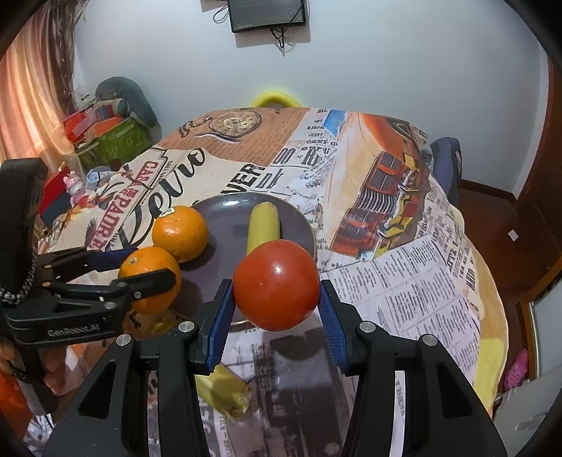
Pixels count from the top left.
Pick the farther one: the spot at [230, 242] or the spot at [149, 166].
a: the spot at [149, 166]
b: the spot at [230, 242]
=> a
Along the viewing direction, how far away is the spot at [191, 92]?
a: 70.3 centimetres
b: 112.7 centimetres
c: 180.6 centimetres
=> b
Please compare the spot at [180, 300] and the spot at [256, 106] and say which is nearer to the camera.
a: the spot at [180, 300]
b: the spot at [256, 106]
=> a
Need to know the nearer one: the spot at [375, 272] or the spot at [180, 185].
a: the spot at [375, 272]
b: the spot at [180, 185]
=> a
